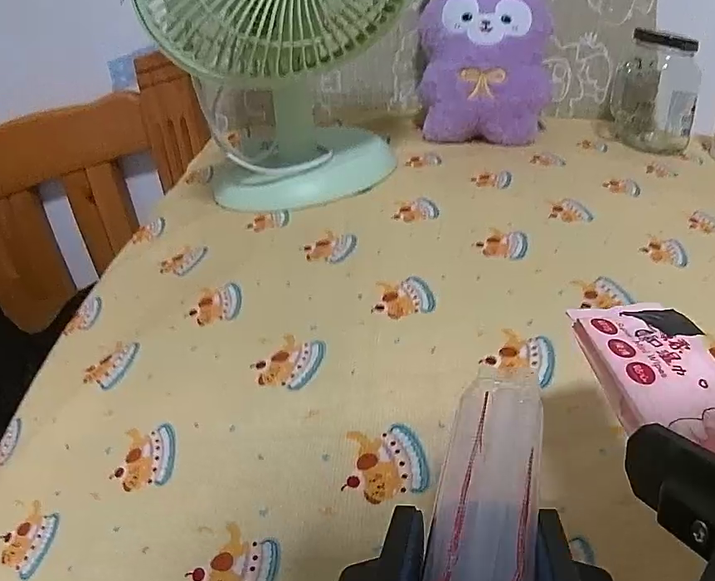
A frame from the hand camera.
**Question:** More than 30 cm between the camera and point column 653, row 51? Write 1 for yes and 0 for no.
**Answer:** 1

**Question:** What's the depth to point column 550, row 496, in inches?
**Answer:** 6.9 in or so.

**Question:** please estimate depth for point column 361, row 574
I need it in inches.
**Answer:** It's 3.3 in away.

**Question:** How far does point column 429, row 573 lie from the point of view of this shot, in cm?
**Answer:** Estimated at 9.0 cm.

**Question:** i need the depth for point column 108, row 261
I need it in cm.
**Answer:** The depth is 71.5 cm.

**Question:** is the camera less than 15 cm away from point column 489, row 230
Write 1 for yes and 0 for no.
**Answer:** 0

